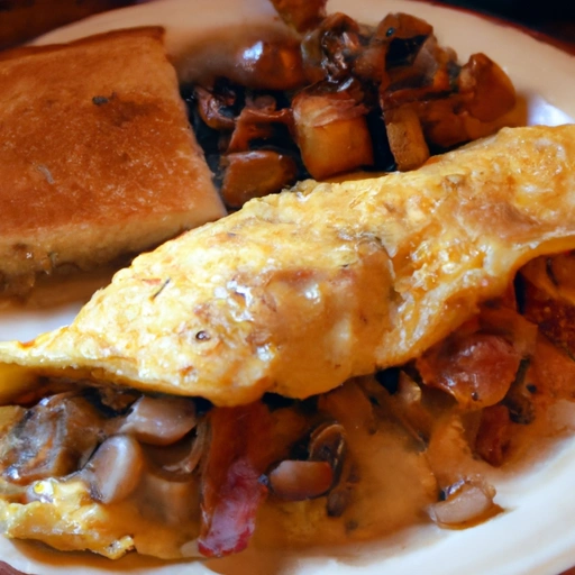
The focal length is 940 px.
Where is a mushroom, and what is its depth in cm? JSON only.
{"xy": [158, 420], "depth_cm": 24.6}
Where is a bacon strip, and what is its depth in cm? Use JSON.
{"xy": [234, 477], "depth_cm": 24.8}
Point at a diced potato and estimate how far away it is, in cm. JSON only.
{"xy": [331, 134], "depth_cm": 31.8}
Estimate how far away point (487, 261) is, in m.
0.257
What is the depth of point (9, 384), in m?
0.261
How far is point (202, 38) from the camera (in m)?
0.368
